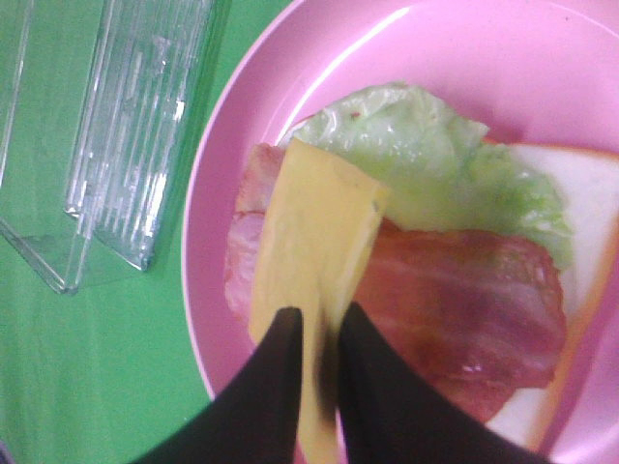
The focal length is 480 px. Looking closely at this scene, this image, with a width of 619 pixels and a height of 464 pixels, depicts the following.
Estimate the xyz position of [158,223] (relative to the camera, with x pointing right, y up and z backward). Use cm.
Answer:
(-9.1, -0.5, -29.0)

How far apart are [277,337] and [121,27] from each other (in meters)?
0.289

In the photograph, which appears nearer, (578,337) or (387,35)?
(578,337)

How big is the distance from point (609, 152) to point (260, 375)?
0.122 m

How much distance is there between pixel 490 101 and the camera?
16.7 cm

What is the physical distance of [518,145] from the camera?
146 mm

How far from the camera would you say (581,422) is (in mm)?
148

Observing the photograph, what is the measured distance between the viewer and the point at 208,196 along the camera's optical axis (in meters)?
0.220

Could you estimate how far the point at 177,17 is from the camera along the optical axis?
28.0cm

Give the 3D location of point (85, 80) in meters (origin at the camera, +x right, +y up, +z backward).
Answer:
(-0.159, 0.096, -0.347)

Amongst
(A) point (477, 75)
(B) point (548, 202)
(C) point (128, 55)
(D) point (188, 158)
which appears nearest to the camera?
(B) point (548, 202)

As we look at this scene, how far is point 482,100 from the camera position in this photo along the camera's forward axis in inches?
6.64

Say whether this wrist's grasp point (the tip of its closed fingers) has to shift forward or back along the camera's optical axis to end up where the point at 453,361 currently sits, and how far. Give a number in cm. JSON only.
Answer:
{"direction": "forward", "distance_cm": 2.1}

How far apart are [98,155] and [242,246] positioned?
0.186m

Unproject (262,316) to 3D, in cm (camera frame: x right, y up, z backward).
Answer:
(-1.5, -3.3, -15.5)

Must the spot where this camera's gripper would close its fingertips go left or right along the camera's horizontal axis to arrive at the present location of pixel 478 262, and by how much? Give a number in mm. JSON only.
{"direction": "right", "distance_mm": 48}

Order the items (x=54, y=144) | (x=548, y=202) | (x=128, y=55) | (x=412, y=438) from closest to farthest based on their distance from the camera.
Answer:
(x=412, y=438)
(x=548, y=202)
(x=128, y=55)
(x=54, y=144)

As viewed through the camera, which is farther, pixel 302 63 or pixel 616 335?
pixel 302 63

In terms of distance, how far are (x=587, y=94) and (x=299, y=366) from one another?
0.119 m

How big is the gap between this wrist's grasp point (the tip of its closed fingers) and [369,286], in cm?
4.2

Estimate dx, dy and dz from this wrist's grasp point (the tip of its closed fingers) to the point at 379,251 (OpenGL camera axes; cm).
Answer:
(2.2, 1.9, -3.5)

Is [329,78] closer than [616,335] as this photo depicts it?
No

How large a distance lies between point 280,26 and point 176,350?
186 millimetres

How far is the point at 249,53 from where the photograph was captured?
0.201m

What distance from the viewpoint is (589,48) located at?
0.147m

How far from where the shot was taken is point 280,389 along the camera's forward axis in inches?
3.20

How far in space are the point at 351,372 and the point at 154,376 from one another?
23.1cm
